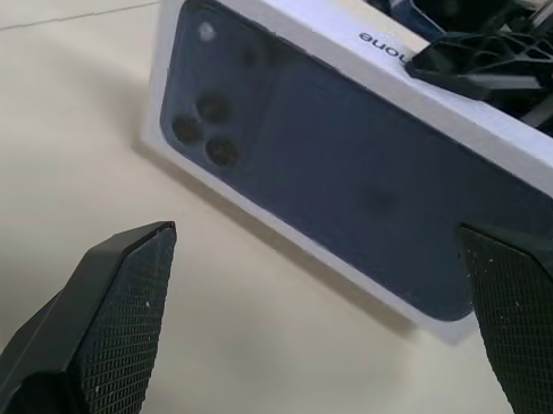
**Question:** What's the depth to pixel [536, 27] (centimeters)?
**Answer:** about 17.7 cm

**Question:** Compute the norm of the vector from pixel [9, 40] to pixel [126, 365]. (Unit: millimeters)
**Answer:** about 235 mm

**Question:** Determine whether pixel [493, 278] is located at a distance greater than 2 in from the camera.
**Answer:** yes

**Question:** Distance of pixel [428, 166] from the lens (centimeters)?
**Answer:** about 15.8 cm

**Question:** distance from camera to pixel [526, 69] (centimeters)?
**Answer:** about 16.6 cm

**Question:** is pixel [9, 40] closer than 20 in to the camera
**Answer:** yes

